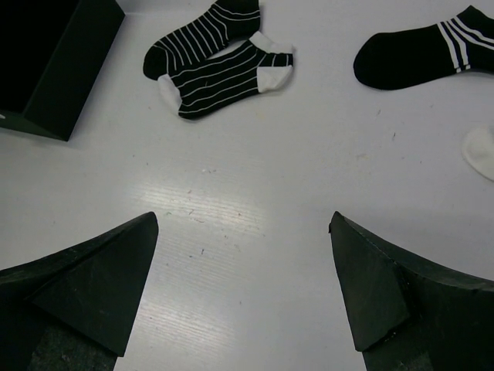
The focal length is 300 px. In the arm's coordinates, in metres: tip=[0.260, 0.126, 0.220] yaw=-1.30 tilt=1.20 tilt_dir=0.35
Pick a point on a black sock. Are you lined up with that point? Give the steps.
Black sock: pixel (421, 50)
Spot straight below the gripper: (287, 256)
Offset right in the picture: about 0.181 m
Offset up in the picture: about 0.254 m
Picture right, in the arm's axes = (cos(yaw), sin(yaw)) = (cos(-1.30), sin(-1.30)) = (0.267, -0.964)
Picture up, in the arm's axes = (-sin(yaw), cos(yaw)) = (0.964, 0.267)
Move = offset right * picture right + offset up * picture up = 0.181 * (0.267, -0.964) + 0.254 * (0.964, 0.267) = (0.293, -0.107) m
Target = tip + move = (0.260, 0.126) + (0.293, -0.107) = (0.553, 0.019) m
Distance to move = sqrt(0.293^2 + (-0.107)^2) = 0.312 m
Lined up (within 0.02 m)? 0.312 >= 0.02, so no
